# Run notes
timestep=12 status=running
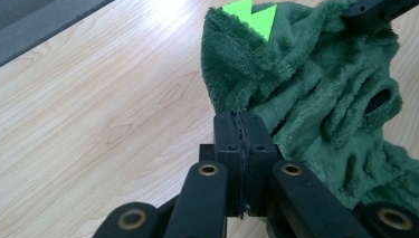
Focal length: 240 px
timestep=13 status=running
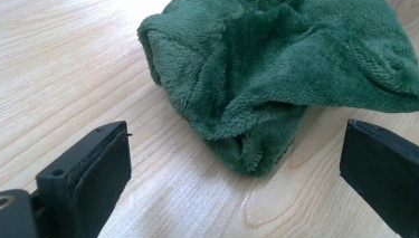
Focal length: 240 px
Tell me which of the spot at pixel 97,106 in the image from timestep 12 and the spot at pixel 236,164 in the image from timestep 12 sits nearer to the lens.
the spot at pixel 236,164 in the image from timestep 12

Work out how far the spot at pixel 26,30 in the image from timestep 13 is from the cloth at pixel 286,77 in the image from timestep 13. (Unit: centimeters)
20.8 centimetres

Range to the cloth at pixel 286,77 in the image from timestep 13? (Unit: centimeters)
11.3 centimetres

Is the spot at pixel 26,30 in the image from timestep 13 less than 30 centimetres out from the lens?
yep

